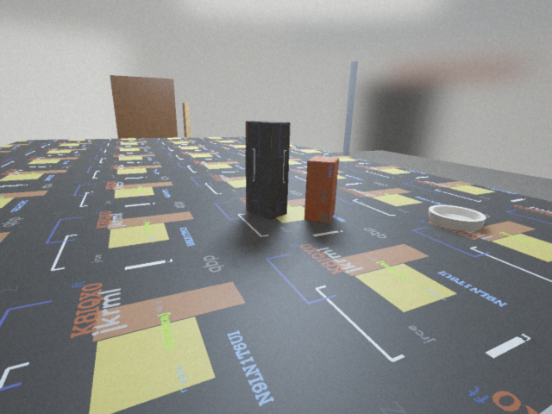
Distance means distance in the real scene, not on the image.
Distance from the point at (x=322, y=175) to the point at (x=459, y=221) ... 13.9 centimetres
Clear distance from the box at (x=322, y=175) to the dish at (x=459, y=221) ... 9.8 centimetres
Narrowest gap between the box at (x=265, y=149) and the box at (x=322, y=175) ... 2.1 centimetres
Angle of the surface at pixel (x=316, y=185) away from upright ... 0 degrees
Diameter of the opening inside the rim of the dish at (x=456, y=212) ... 4.4 centimetres
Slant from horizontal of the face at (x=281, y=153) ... 90 degrees
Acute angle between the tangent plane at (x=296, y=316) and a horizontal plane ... 0 degrees
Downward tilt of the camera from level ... 18 degrees
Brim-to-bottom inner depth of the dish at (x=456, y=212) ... 0.8 centimetres
